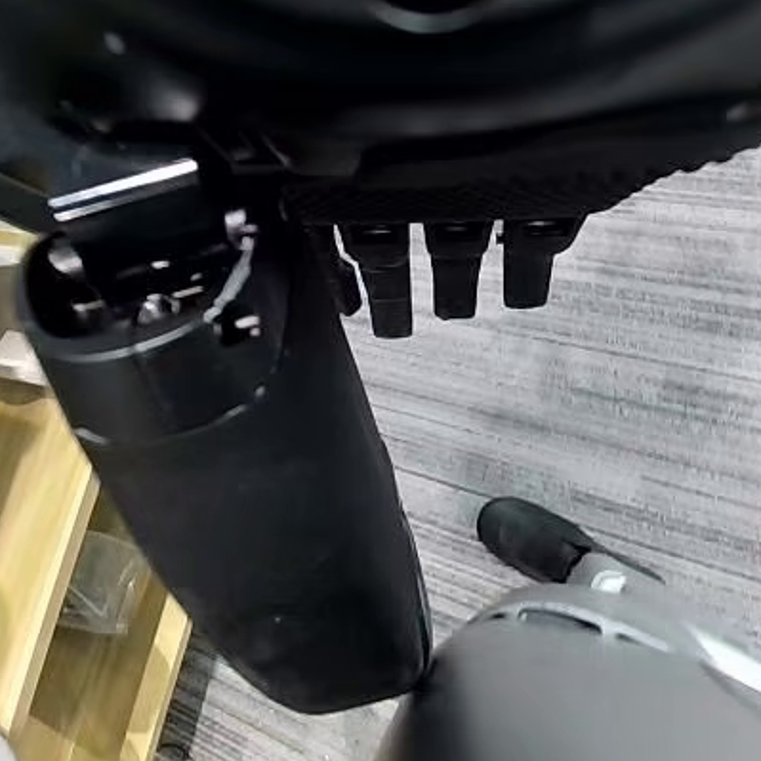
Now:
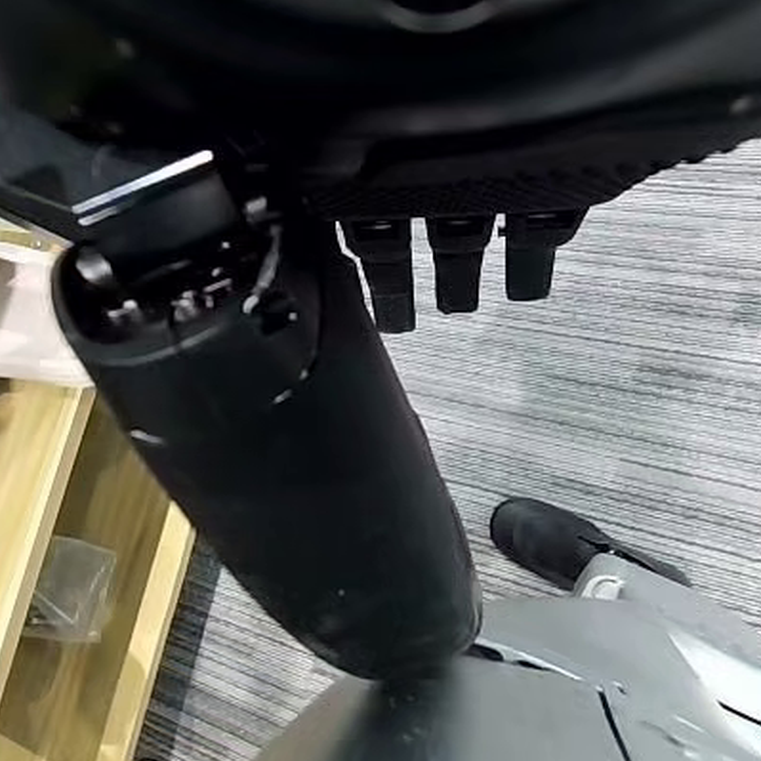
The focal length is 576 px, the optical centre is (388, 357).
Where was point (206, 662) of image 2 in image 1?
hidden
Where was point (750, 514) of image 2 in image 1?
out of view
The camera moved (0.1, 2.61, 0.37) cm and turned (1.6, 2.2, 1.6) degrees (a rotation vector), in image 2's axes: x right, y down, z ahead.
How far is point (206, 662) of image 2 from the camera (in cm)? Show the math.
Match in image 1: hidden, so can't triangulate
Depth ≈ 63.0 cm
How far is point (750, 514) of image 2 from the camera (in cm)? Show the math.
Match in image 1: out of view, so can't triangulate
Depth ≈ 52.3 cm
